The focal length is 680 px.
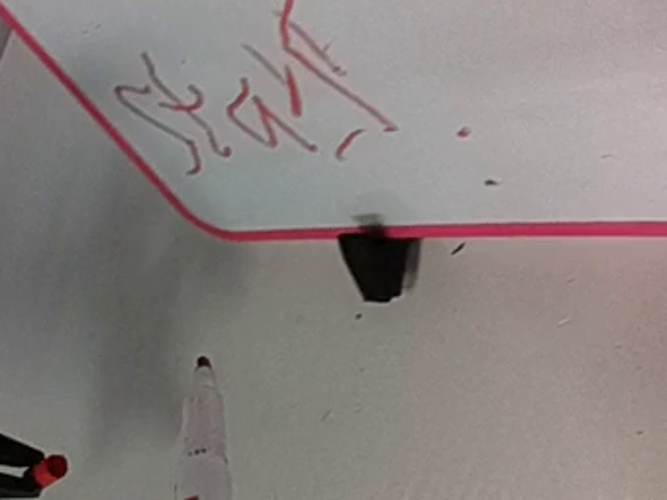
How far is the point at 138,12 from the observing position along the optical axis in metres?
0.218

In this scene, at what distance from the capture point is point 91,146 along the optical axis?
1.544 ft

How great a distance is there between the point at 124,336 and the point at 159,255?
5.5 cm

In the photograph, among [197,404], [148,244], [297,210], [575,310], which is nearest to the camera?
[197,404]

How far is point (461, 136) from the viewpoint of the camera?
8.26 inches

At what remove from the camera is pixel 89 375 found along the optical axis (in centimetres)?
40.6

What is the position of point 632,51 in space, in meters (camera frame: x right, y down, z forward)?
(0.077, -0.050, 0.157)

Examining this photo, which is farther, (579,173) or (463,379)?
(463,379)

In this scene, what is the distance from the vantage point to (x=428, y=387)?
0.872ft

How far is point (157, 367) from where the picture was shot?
0.367 metres

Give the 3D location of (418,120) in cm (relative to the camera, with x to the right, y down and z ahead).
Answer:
(2.8, -4.1, 21.2)

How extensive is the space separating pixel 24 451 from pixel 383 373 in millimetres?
166

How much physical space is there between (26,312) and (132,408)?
0.165 m

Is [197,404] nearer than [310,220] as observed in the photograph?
Yes

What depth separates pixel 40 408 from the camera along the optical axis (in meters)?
0.439

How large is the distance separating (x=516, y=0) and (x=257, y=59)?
0.302 feet

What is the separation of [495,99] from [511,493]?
13.8 centimetres

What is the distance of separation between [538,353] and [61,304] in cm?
33.7

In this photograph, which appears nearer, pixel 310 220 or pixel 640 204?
pixel 640 204

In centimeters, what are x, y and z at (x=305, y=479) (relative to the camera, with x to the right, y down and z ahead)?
(-1.1, 10.2, 28.9)

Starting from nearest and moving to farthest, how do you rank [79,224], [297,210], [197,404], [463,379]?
[197,404] < [463,379] < [297,210] < [79,224]

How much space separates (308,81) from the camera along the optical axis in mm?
216

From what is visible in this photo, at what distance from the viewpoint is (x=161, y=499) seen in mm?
340
